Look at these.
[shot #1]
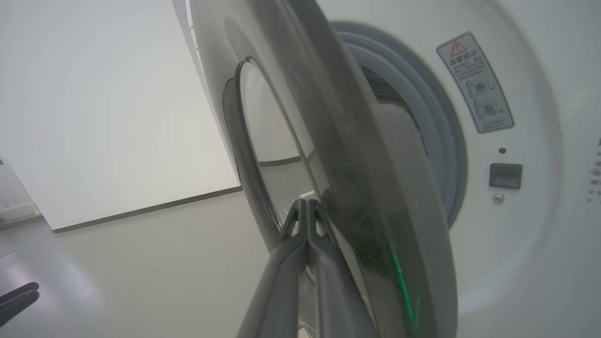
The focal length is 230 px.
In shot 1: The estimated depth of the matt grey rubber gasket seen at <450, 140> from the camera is 8.3 in.
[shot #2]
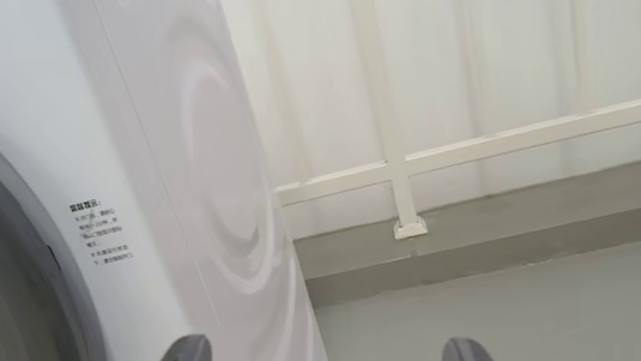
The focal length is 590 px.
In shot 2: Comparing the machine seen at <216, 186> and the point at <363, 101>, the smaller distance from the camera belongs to the machine seen at <216, 186>.
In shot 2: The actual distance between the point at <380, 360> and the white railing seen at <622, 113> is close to 30.1 in.
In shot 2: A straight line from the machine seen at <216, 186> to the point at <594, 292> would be 32.2 in long.
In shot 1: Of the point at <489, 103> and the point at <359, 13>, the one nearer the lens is the point at <489, 103>.
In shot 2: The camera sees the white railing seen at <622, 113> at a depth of 51.9 in.
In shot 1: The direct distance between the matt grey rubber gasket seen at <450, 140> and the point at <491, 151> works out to 1.3 in.
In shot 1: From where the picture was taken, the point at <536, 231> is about 7.3 in away.
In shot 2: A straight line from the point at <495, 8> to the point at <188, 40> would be 35.4 in long.
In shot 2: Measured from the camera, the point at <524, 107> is 54.1 in away.
